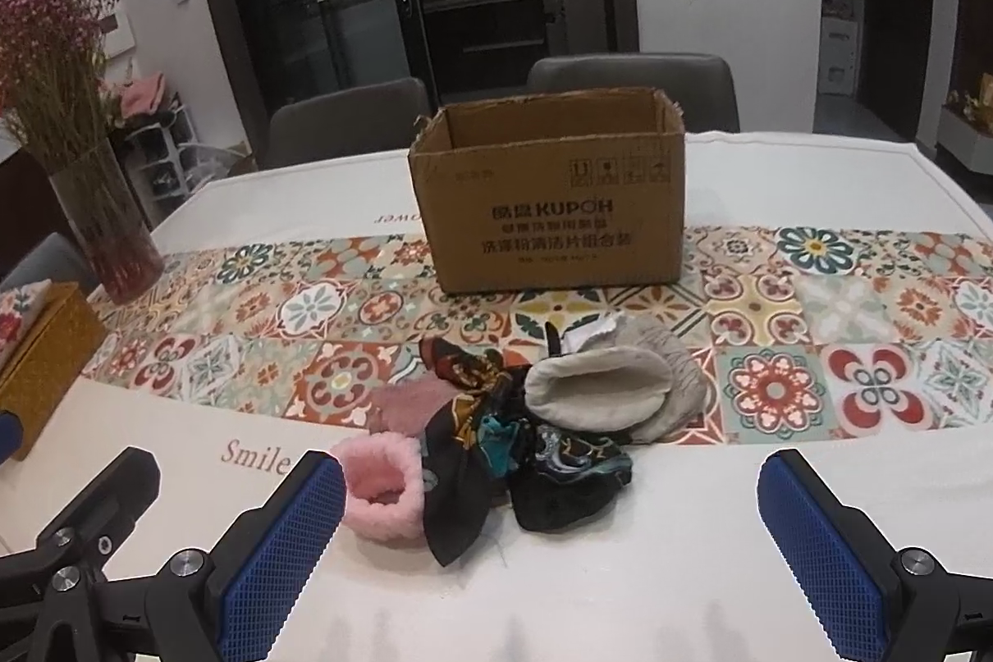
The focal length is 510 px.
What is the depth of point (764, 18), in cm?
127.5
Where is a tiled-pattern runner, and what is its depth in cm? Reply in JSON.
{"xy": [814, 331], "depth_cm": 40.2}
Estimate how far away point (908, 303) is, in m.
0.41
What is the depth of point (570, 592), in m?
0.27
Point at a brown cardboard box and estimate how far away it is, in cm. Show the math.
Location: (545, 191)
Edge pixels: (416, 196), (683, 183)
Apparent size = √((683 - 416)² + (196 - 183)²) = 267 px
Real size ≈ 22.7 cm
Distance from the camera = focal length · real size / apparent size = 510 · 22.7 / 267 = 43.4 cm
